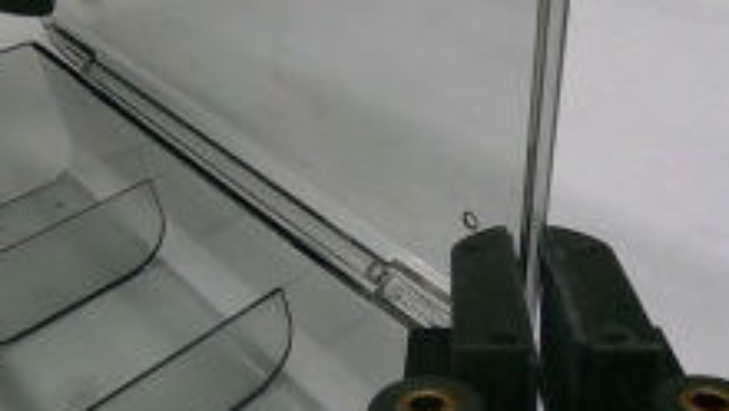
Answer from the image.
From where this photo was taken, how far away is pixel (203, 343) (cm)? 14.8
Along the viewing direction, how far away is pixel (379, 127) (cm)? 10.9
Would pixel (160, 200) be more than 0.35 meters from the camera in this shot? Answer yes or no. no
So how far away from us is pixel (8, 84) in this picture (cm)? 22.1
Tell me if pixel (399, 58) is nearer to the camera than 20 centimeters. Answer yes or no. yes
